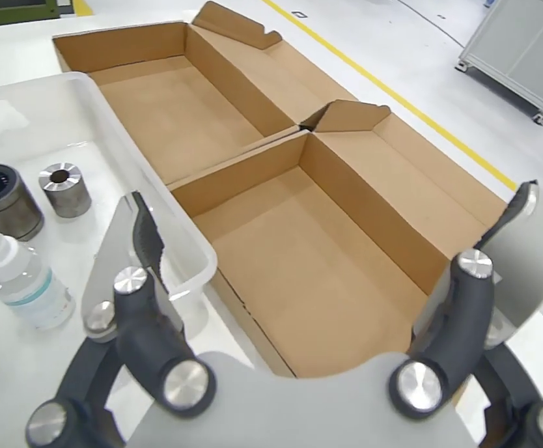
Guess how far the point at column 96, row 36 is from the lens. In inches, please. Number only. Answer: 18.8
Guess how far the point at column 327, row 98 is from the lens. In inches, please. Number only. Answer: 24.5
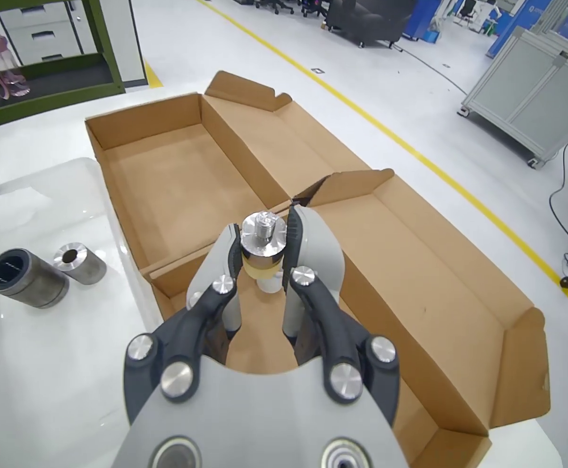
Guess how far the point at column 508, row 147 is from the lens. In inches, please. Number only. Answer: 85.7
Guess how far the point at column 489, row 111 is from the lens. In inches, please. Number only. Answer: 84.5
